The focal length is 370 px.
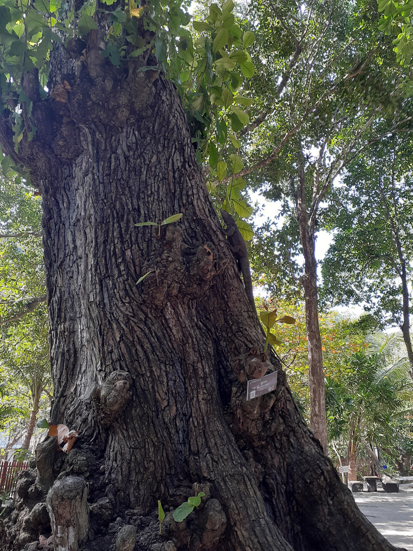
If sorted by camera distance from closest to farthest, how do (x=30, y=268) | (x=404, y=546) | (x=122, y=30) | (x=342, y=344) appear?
(x=122, y=30)
(x=404, y=546)
(x=30, y=268)
(x=342, y=344)

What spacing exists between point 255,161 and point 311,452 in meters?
5.61

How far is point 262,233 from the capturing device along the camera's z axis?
7.39 metres

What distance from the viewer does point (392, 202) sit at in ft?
26.9

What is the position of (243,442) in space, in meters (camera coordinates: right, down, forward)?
(0.15, 0.67, 1.49)

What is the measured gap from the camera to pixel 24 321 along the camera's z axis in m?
7.20

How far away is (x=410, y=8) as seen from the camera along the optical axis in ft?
6.66

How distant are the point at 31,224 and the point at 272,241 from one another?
4816 millimetres

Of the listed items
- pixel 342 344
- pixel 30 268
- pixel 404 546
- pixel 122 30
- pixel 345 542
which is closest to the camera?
pixel 345 542

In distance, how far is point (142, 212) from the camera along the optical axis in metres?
1.67

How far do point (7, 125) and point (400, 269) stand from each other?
8.36 m

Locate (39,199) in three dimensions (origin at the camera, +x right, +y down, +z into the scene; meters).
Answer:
(-3.55, -1.61, 7.96)

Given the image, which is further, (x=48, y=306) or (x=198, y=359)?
(x=48, y=306)

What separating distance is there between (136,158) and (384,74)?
5.14m

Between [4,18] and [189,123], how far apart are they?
94cm

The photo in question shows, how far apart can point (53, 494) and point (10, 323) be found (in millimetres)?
6604

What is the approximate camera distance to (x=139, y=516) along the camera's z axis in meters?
1.25

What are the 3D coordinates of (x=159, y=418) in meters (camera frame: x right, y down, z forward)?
(-0.17, 0.53, 1.40)

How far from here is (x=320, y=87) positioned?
5.93 m

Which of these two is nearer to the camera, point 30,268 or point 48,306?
point 48,306

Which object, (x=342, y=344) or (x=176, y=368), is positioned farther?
(x=342, y=344)

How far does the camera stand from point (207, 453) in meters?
1.36

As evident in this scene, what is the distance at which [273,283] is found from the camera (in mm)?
7605
